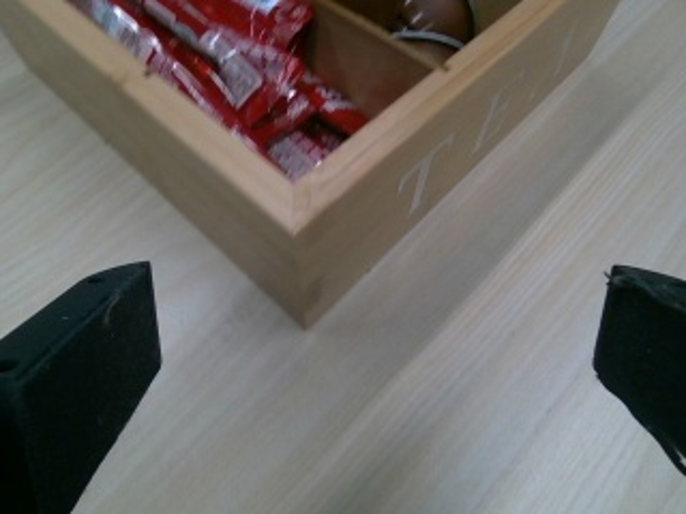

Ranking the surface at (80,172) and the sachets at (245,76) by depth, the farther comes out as the surface at (80,172).
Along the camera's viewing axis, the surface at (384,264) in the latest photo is 20 centimeters out.
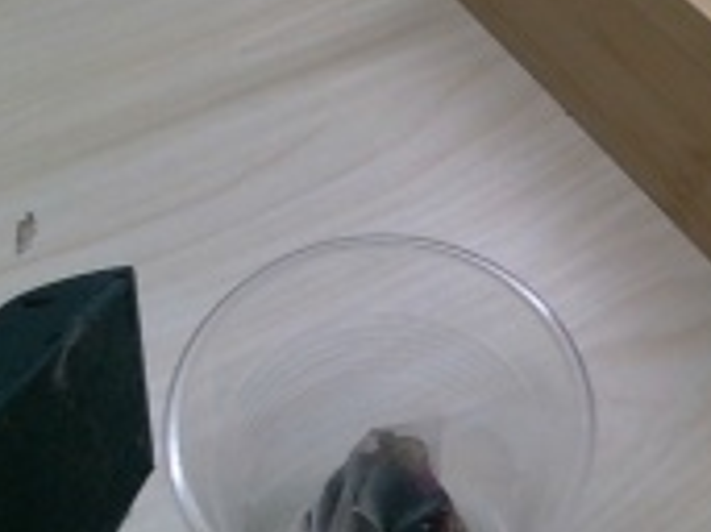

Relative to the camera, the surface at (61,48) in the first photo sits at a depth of 18 centimeters.
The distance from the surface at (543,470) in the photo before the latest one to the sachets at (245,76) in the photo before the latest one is 17 centimeters.
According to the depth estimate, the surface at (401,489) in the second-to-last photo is 16 centimeters from the camera.
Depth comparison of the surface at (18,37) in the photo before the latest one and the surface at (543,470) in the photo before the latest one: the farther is the surface at (18,37) in the photo before the latest one.
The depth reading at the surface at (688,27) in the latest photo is 24 centimeters.
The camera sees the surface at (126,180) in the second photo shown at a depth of 31 centimeters.
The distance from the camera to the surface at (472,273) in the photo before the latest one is 20 centimeters.
